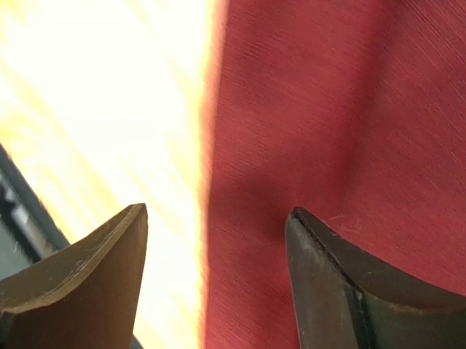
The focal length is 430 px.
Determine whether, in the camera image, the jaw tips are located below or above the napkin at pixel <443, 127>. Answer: Below
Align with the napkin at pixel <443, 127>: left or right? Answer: right
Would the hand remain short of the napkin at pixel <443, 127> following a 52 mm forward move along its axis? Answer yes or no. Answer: No
